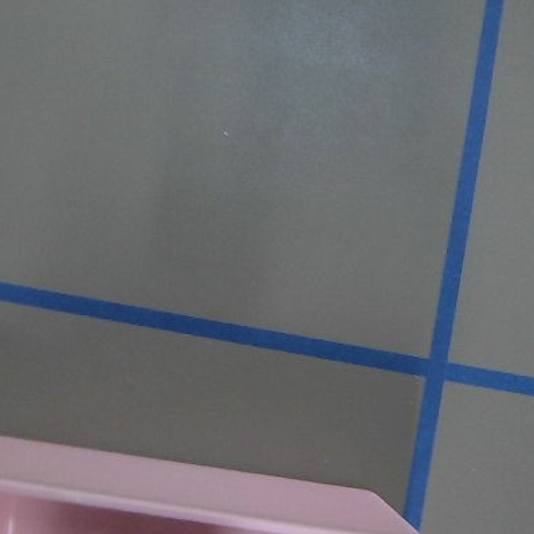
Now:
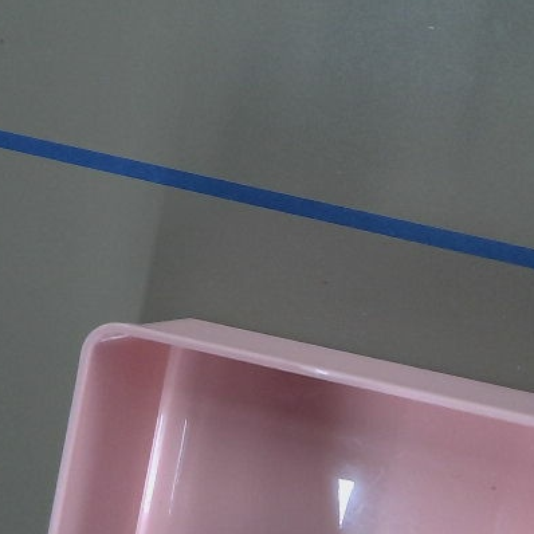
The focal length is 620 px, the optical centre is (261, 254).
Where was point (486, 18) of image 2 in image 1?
[274, 123]
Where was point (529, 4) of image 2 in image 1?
[312, 111]
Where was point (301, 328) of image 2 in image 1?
[108, 436]
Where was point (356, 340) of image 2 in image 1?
[165, 444]
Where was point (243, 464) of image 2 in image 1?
out of view
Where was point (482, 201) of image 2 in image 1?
[281, 297]
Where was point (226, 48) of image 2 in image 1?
[24, 154]
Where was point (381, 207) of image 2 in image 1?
[185, 307]
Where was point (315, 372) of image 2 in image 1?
[79, 497]
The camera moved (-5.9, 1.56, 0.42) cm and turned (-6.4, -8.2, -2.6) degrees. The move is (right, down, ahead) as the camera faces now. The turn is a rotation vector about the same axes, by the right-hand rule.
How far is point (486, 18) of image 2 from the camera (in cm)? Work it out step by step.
Same point in image 1: (274, 123)
Lens distortion: small
Corrected for the turn = (274, 123) rotated by (6.4, 8.2, 2.6) degrees = (373, 49)
Disparity in x = 373 − 486 = -113 px
Pixels from centre = 373 − 261 = 112 px
Depth = (focal length × move right − pixels from centre × move ahead) ÷ disparity = (620 × (-5.9) − 112 × 0.42) ÷ (-113) = (-3658 − 47.04) ÷ (-113) = -3705.04 ÷ (-113) = 32.8 cm
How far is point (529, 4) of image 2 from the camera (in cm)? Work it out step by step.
Same point in image 1: (312, 111)
Lens distortion: small
Corrected for the turn = (312, 111) rotated by (6.4, 8.2, 2.6) degrees = (415, 36)
Disparity in x = 415 − 529 = -114 px
Pixels from centre = 415 − 261 = 154 px
Depth = (focal length × move right − pixels from centre × move ahead) ÷ disparity = (620 × (-5.9) − 154 × 0.42) ÷ (-114) = (-3658 − 64.68) ÷ (-114) = -3722.68 ÷ (-114) = 32.7 cm
